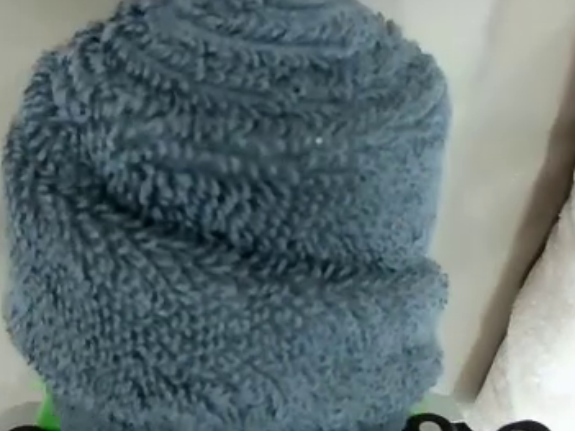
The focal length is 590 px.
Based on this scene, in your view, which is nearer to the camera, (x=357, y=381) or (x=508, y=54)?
(x=357, y=381)

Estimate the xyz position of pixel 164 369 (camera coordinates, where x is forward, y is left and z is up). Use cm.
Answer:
(7.0, 1.5, -1.9)

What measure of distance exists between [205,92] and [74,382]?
0.04m

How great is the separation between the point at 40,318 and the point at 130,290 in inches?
0.63

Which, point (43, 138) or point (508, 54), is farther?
point (508, 54)

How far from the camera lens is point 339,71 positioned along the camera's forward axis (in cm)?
7.3

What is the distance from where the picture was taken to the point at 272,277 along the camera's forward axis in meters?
0.07

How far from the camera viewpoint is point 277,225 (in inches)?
2.78

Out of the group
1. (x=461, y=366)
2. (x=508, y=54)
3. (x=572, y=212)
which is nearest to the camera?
(x=508, y=54)

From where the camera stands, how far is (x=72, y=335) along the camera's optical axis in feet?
0.23

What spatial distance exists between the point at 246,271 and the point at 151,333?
14 millimetres

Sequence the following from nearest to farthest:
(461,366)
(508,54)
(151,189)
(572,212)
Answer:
1. (151,189)
2. (508,54)
3. (572,212)
4. (461,366)

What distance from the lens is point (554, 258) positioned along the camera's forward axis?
196mm

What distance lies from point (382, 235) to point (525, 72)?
0.11m

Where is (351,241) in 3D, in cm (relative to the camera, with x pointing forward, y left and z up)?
(7.5, -0.8, -0.3)

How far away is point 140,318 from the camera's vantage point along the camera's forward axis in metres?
0.07

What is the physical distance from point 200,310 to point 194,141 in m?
0.02

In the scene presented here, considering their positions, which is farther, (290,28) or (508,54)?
(508,54)

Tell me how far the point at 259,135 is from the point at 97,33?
30 mm

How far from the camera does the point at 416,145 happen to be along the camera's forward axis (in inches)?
3.01

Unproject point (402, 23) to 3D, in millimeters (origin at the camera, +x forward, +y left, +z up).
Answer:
(136, -28, 45)

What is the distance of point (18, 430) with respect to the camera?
3.83 inches

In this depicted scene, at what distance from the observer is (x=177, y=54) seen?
0.232ft
